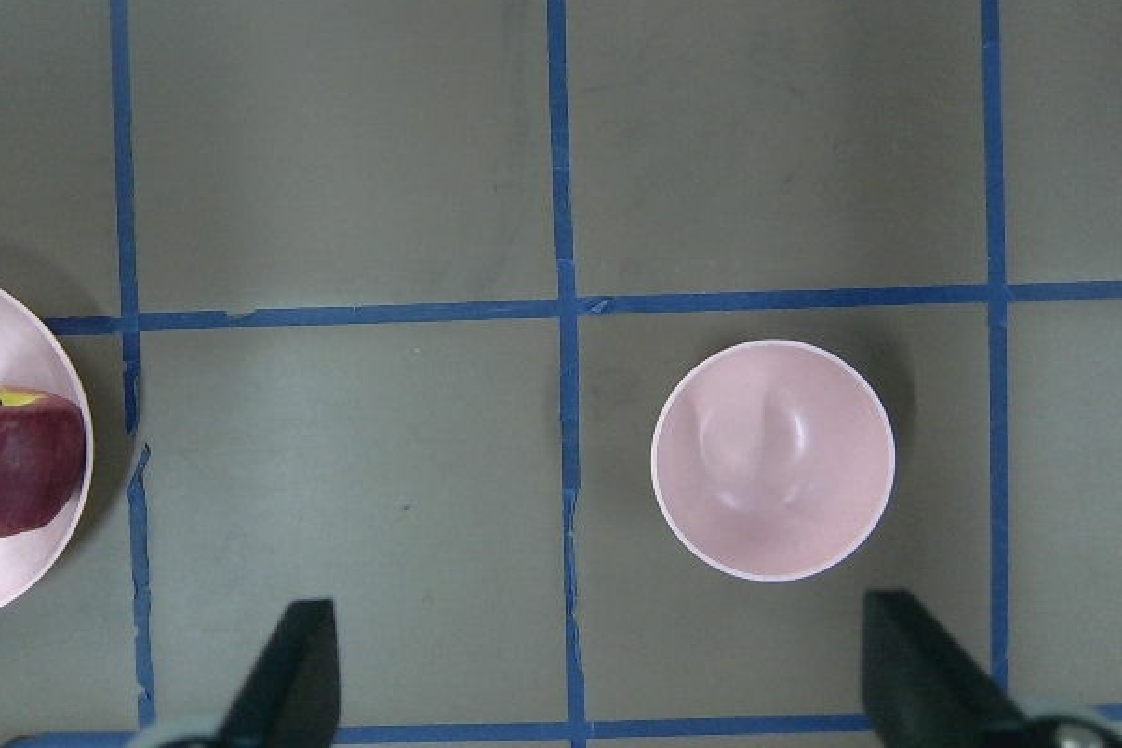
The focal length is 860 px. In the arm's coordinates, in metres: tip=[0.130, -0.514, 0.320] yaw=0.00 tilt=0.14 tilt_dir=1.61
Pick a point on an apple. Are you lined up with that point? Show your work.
Apple: at (8, 445)
Going straight down, the gripper lands at: (562, 428)
Offset right in the image ~ -0.263 m
Offset up in the image ~ 0.006 m
Image right, in the arm's axes = (cos(yaw), sin(yaw)) = (cos(0.00), sin(0.00)) = (1.000, 0.000)
Image up, in the arm's axes = (-sin(yaw), cos(yaw)) = (0.000, 1.000)
Move = offset right * image right + offset up * image up = -0.263 * (1.000, 0.000) + 0.006 * (0.000, 1.000) = (-0.263, 0.006) m
New position = tip + move = (0.130, -0.514) + (-0.263, 0.006) = (-0.133, -0.508) m
Distance to move = sqrt((-0.263)**2 + 0.006**2) = 0.263 m
Lined up (within 0.02 m)? 0.263 >= 0.02, so no
